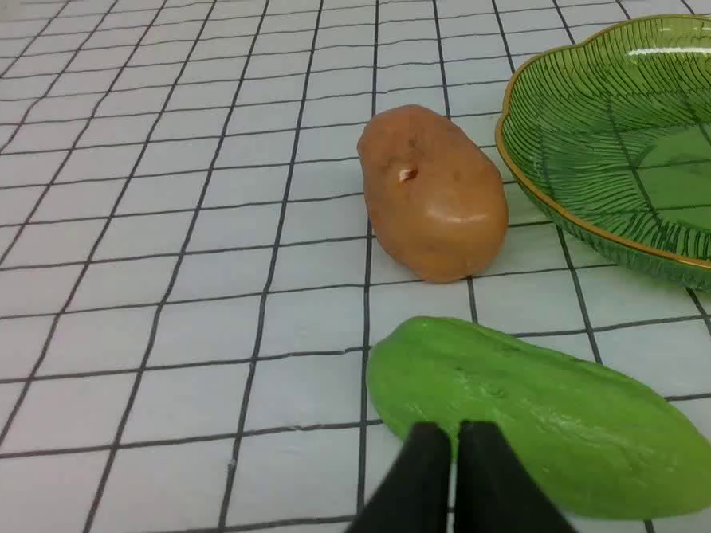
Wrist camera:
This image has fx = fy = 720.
- What's the grasp width for the potato?
- 6 cm
- Work out which of the green plate and the potato is closer to the camera.
- The potato
